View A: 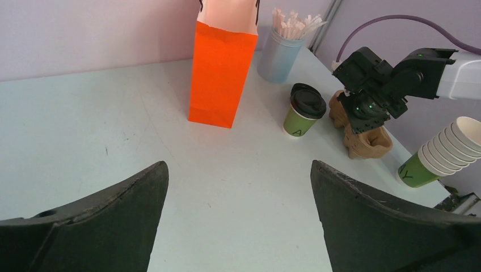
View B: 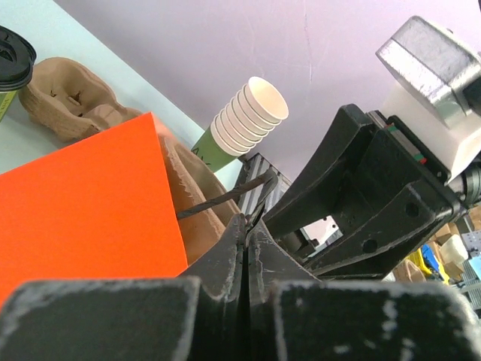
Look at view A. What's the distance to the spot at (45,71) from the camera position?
Around 59.2 cm
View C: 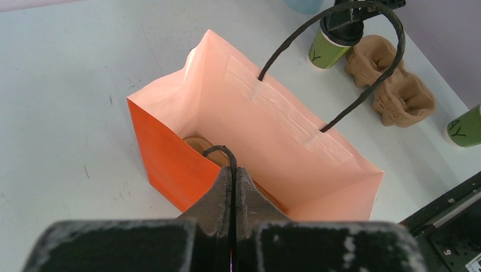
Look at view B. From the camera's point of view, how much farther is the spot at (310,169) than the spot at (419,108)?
Around 4.2 cm
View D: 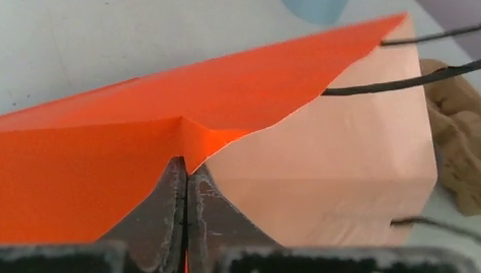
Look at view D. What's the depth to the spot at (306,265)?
Around 3.4 cm
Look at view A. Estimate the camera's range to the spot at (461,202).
Around 66.6 cm
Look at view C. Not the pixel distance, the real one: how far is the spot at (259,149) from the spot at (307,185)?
Around 7.5 cm
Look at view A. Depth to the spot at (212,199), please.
Around 50.8 cm
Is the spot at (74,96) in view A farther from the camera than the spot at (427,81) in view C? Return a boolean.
False
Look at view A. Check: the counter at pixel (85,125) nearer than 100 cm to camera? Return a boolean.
True
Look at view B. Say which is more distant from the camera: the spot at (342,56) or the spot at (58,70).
The spot at (342,56)
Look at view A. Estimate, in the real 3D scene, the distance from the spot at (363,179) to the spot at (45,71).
Around 84.7 cm
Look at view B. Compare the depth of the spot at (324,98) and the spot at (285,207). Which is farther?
The spot at (324,98)
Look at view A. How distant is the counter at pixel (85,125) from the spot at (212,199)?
Around 33.2 cm
